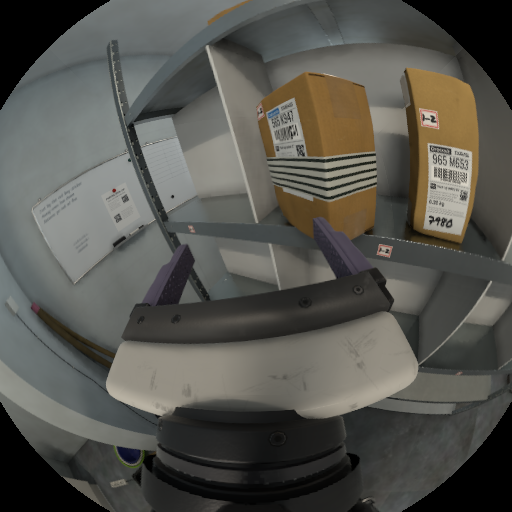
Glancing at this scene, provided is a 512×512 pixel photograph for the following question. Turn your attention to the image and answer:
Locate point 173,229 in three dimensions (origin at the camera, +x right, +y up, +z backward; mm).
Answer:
(-257, 82, -507)

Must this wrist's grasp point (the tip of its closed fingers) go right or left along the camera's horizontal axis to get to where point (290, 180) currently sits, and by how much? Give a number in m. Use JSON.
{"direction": "right", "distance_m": 0.050}

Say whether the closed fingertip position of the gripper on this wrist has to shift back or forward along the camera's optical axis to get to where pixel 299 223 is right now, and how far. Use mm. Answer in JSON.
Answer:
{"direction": "forward", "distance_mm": 95}

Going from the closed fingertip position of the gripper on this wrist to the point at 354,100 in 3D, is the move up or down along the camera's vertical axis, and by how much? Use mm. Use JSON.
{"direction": "up", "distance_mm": 151}

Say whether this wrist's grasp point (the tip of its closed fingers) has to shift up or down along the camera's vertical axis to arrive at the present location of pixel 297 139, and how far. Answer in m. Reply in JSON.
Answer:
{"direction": "up", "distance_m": 0.111}

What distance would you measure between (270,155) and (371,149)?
14.1 centimetres

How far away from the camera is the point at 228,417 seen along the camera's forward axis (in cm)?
2.8

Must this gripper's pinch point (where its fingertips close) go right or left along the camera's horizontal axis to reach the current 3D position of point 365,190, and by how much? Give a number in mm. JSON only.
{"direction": "right", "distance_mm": 137}

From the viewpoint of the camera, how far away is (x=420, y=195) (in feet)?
0.49

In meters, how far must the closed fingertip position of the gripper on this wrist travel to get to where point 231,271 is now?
0.71

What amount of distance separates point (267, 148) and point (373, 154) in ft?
0.49

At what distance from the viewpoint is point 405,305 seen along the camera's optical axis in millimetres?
416

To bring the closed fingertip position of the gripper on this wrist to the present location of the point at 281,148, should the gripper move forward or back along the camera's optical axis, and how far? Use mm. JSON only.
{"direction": "forward", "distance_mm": 43}

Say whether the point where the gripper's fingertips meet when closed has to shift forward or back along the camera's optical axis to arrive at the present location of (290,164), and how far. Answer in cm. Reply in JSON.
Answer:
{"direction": "forward", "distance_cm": 4.2}

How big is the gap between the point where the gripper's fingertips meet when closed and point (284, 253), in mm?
242

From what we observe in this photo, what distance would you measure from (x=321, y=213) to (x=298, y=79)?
14.6 centimetres

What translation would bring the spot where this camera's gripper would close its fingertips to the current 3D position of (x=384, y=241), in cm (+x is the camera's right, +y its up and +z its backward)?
(18.2, 0.6, -4.7)

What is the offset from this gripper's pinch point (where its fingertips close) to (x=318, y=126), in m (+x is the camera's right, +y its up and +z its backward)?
(0.062, 0.104, 0.028)

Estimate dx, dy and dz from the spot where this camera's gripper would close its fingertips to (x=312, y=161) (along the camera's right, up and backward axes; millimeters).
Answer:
(62, 82, -4)

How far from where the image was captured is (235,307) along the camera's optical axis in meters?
0.06
